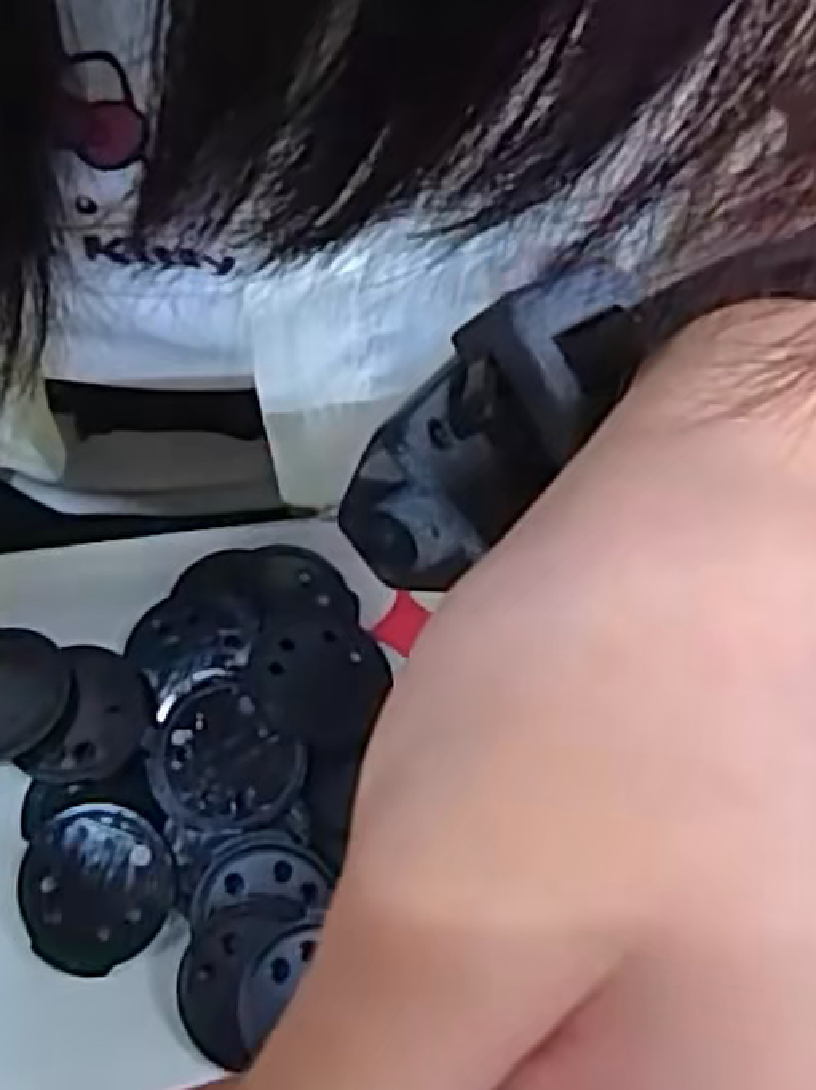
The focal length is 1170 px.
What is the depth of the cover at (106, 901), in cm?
22.6
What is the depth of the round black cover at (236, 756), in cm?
23.1
